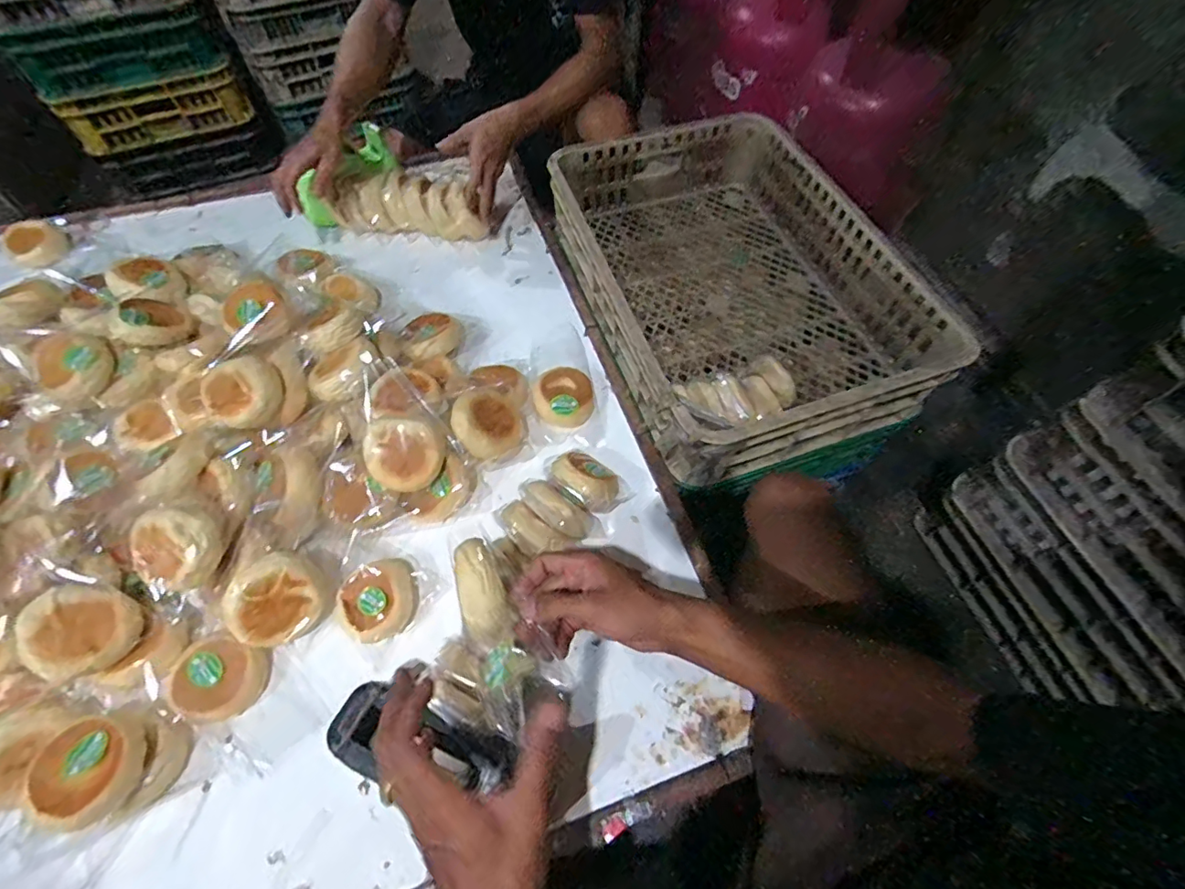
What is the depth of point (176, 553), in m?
0.55
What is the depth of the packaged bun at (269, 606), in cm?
60.7
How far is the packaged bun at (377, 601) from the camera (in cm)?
63.2
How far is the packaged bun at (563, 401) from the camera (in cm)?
78.3
